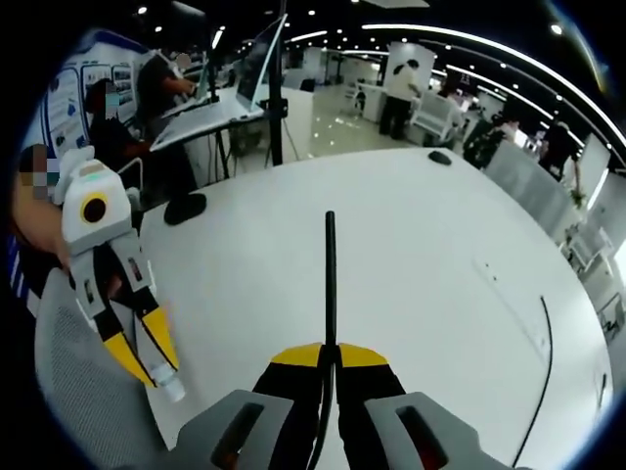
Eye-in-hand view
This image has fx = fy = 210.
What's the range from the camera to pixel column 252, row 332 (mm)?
About 228 mm from the camera.
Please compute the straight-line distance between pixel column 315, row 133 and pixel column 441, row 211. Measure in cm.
Somewhere around 278.0 cm.
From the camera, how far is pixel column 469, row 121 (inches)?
135.0 in.
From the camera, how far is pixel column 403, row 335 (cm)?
Close to 23.9 cm.
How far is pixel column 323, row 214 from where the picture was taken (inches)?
14.9 in or so.
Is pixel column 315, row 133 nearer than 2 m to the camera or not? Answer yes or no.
No
